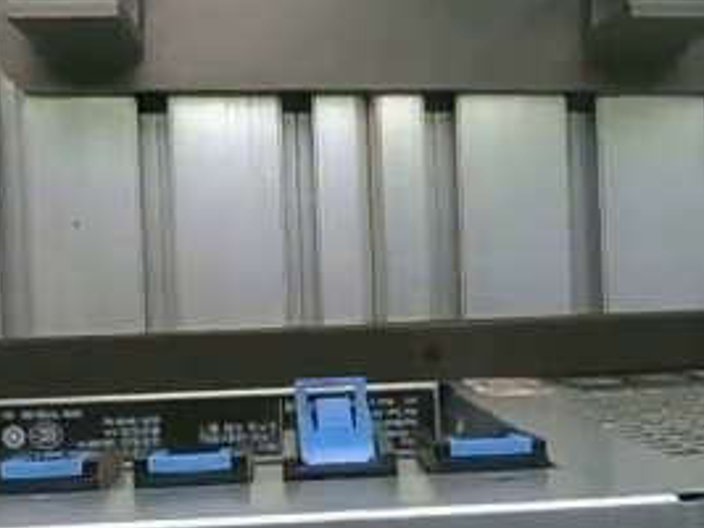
### What depth would a depth sensor at the camera report for the surface at 196,72? Measure in millimetres.
about 285 millimetres

### Can you estimate how far the surface at 454,175 is from the surface at 673,405? Measure in millimetres.
about 104 millimetres

### What's the spatial distance between the surface at 196,72 and the surface at 154,17? Measure in millimetres.
about 19 millimetres

### How much is the distance from the surface at 378,201 to the surface at 251,508? Measure in millimetres.
about 173 millimetres

